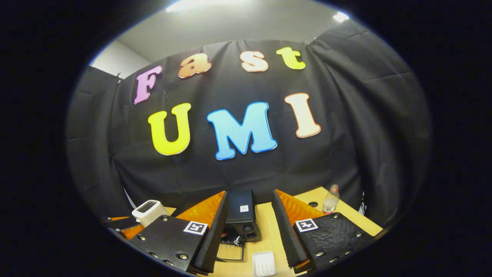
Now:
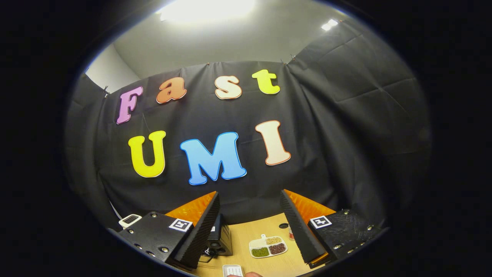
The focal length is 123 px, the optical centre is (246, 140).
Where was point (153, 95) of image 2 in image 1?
[174, 72]
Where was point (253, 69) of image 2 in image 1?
[276, 46]
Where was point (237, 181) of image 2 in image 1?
[266, 154]
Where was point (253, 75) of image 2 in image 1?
[277, 52]
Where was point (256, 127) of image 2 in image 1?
[286, 99]
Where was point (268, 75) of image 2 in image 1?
[292, 53]
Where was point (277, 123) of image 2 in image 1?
[306, 96]
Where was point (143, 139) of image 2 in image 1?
[165, 114]
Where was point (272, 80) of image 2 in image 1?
[297, 57]
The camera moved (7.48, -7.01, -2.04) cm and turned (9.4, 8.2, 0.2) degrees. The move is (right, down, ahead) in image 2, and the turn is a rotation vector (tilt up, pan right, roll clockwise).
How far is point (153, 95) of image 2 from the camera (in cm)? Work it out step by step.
Same point in image 1: (174, 72)
Lens distortion: too large to triangulate
Depth by eye ≈ 63.5 cm
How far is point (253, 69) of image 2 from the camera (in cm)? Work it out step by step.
Same point in image 1: (276, 46)
Lens distortion: too large to triangulate
Depth by eye ≈ 87.3 cm
